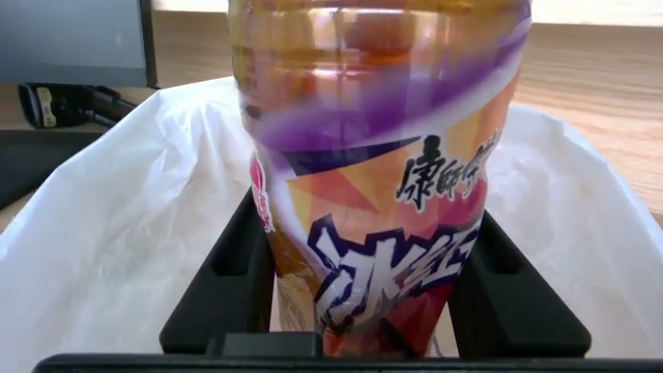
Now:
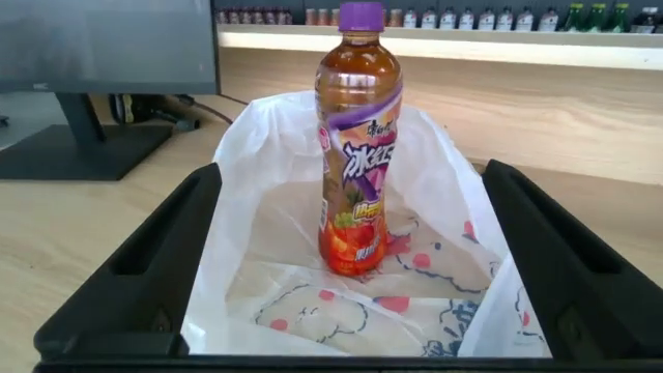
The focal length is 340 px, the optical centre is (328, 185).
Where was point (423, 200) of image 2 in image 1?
hidden
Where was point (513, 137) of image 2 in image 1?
[613, 163]
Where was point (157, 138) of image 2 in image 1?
[75, 151]
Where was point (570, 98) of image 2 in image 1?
out of view
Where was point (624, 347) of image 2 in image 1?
on the gripper
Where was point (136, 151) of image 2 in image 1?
[32, 172]
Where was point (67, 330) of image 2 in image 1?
on the gripper
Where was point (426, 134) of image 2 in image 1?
[557, 174]
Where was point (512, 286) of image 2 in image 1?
out of view
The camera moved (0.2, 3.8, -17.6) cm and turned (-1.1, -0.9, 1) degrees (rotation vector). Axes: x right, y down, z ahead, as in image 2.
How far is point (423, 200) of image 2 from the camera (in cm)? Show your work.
Same point in image 1: hidden, so can't triangulate
Depth by eye ≈ 33.1 cm
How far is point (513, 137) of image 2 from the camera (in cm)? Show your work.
Same point in image 1: (613, 163)
Lens distortion: small
With the camera's turn undone = (613, 163) rotated by (1.1, 0.9, -1) degrees = (622, 151)
Disparity in x = 622 - 513 = 109 px
Pixels from centre = 622 - 328 = 294 px
Depth = (focal length * move right - pixels from centre * move ahead) / disparity = (340 * 0.2 - 294 * (-17.6)) / 109 = (68 - (-5174.4)) / 109 = 5242.4 / 109 = 48.1 cm
